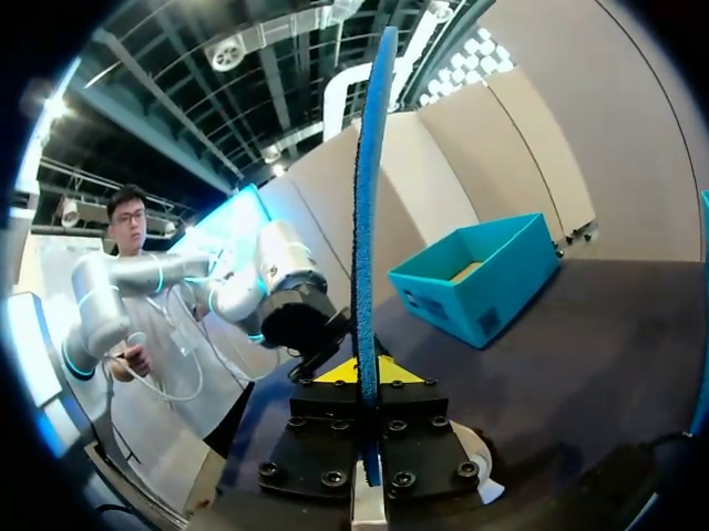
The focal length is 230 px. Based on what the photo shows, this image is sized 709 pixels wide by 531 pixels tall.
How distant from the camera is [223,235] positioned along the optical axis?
152.7cm

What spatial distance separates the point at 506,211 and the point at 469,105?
42.73 inches

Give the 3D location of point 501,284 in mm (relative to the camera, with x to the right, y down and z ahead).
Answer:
(236, 23, 372)

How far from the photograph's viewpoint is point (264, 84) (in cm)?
310.2

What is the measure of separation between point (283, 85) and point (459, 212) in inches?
171.46

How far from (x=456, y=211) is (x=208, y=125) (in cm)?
507.1

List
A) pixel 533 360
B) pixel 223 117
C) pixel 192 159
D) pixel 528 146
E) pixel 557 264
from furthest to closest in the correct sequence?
pixel 192 159, pixel 223 117, pixel 528 146, pixel 557 264, pixel 533 360

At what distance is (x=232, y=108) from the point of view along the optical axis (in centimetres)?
328.1

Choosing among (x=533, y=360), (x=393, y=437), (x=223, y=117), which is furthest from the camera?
(x=223, y=117)

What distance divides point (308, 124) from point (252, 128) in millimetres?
1415

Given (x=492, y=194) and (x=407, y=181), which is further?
(x=492, y=194)

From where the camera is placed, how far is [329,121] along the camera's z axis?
176.55 inches

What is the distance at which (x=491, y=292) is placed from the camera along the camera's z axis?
0.367m

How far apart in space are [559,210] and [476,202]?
0.912 meters

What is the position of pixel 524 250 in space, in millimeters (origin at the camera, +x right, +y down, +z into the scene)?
(303, -42, 384)

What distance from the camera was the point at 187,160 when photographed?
3.462 metres

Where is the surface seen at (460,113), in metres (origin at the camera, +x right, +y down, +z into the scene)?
(0.837, -1.471, 1.674)

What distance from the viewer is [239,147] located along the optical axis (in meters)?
4.720

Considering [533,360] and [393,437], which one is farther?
[533,360]

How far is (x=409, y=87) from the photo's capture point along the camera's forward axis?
447.3 cm

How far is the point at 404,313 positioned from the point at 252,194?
1472mm

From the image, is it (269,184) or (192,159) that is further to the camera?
(192,159)

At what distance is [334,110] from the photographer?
4.179m
